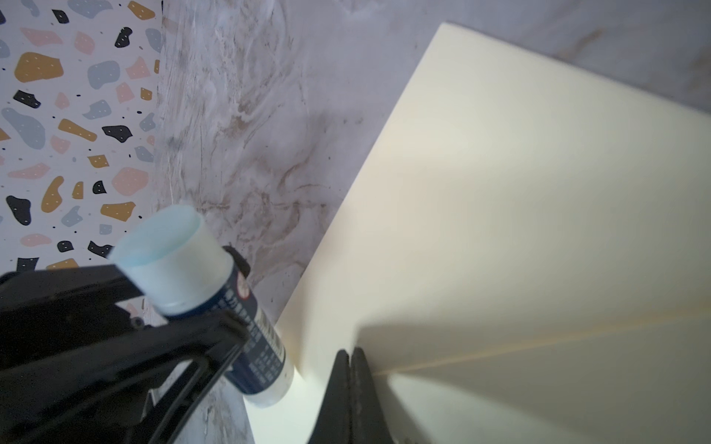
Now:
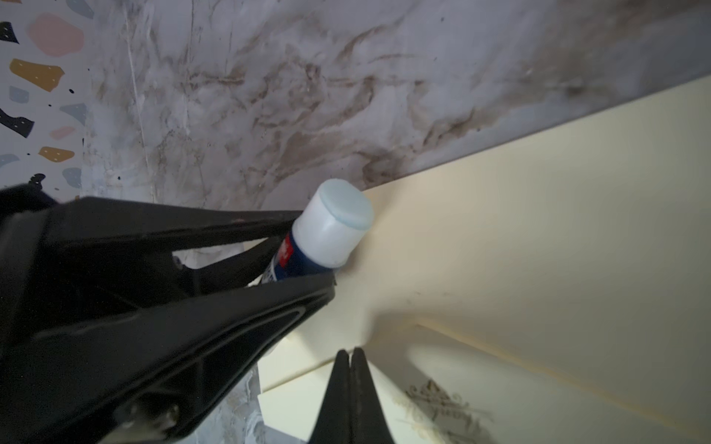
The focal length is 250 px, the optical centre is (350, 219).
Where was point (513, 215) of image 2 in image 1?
[393, 316]
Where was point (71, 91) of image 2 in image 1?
[140, 217]
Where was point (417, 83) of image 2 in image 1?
[322, 206]
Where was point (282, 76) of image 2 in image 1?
[249, 202]
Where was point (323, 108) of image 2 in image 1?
[273, 226]
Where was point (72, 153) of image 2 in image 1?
hidden
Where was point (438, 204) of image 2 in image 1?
[347, 307]
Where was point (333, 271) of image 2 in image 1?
moved
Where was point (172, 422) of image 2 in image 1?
moved
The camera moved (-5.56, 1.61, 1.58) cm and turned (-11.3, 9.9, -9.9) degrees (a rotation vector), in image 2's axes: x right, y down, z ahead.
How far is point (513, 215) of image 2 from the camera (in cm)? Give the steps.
In image 1: (393, 316)
Lens distortion: small
Corrected for the turn = (393, 316) rotated by (11.3, -9.9, 9.9) degrees = (336, 264)
Disparity in x = 336 - 513 = -177 px
Pixels from centre = 336 - 350 = -14 px
Depth = (focal length · move right - pixels from centre · move ahead) / disparity = (250 · (-5.56) - (-14) · 1.58) / (-177) = (-1390 - (-22.12)) / (-177) = -1367.88 / (-177) = 7.7 cm
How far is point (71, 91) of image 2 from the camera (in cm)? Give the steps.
In image 1: (140, 217)
Lens distortion: small, but non-square pixels can throw off triangulation
Depth by eye ≈ 43.6 cm
